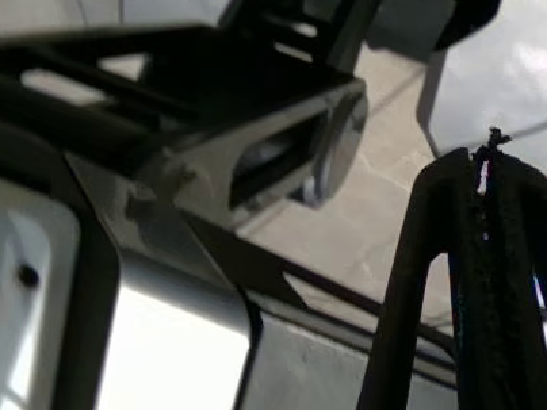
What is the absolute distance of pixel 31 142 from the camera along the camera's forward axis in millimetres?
388

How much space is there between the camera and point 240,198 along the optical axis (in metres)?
0.592

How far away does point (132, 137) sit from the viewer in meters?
0.456

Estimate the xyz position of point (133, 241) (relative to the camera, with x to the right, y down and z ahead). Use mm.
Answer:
(-50, 13, 330)

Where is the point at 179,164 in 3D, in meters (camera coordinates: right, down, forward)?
(-0.047, -0.021, 0.461)

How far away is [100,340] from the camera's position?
1.101 feet

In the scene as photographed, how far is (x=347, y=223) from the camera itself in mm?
1551

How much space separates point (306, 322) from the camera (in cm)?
30.7

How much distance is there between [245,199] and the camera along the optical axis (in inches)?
23.49

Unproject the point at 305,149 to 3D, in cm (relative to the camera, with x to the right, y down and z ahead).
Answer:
(2.7, -4.4, 71.0)

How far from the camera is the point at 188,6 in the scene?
3.470 feet

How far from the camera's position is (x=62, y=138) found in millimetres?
436

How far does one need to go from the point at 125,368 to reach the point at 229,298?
0.049 metres
